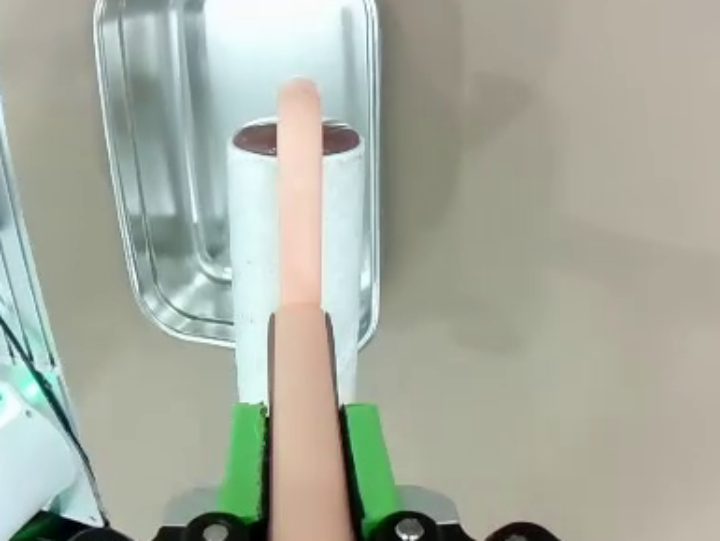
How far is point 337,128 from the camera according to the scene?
0.212 m

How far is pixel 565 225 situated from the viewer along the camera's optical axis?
1.050 feet

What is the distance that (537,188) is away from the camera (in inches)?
12.43

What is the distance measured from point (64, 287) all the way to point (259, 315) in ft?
0.873

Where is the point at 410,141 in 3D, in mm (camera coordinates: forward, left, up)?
(321, -25, 62)

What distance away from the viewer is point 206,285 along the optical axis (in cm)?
36.4

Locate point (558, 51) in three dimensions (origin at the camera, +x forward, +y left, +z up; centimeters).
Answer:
(28.6, -9.0, 9.8)

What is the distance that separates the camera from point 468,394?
1.228 feet

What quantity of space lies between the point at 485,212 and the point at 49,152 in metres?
0.255

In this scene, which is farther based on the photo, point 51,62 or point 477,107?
point 51,62

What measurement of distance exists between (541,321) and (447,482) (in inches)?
5.04

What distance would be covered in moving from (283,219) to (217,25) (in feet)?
0.603

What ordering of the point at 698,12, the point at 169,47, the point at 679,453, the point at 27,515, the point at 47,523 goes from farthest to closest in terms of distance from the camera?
the point at 47,523
the point at 27,515
the point at 679,453
the point at 169,47
the point at 698,12

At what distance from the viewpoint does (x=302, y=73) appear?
0.318 meters

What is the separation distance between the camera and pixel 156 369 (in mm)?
424

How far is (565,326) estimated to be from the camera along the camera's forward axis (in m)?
0.343

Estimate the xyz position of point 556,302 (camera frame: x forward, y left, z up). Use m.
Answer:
(0.338, -0.101, -0.016)

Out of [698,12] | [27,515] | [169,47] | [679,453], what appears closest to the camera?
[698,12]

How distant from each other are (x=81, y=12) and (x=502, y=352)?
0.295 metres

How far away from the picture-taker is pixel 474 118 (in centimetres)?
30.9

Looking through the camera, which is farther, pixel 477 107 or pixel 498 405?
pixel 498 405

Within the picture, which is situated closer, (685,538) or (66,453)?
(685,538)

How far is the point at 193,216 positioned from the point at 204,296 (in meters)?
0.045
